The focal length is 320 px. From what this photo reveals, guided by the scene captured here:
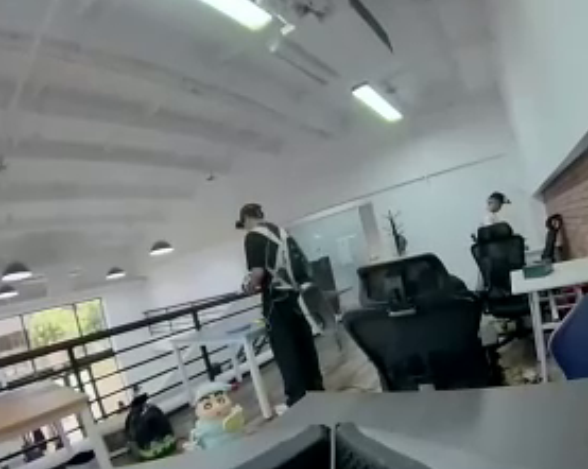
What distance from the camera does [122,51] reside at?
2909 mm

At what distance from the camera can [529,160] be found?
3251 mm

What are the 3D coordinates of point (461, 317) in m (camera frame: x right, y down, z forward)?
(0.599, 0.292, 1.028)

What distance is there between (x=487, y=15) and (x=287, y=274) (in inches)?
132.84

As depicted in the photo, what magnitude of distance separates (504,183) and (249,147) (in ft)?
14.26

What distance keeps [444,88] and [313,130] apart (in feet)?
7.51

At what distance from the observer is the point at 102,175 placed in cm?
544.5

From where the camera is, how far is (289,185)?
622.3 centimetres

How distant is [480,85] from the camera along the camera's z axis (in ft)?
14.24

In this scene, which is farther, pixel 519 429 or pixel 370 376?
pixel 370 376

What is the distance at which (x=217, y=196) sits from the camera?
261.75 inches

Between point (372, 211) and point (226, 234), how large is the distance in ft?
9.15

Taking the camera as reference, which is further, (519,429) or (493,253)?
(493,253)

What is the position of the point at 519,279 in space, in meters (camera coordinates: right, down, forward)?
(1.586, 0.292, 1.932)

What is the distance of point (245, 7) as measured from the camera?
6.805 ft

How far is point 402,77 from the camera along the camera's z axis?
4.11 m

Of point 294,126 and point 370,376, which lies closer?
point 370,376
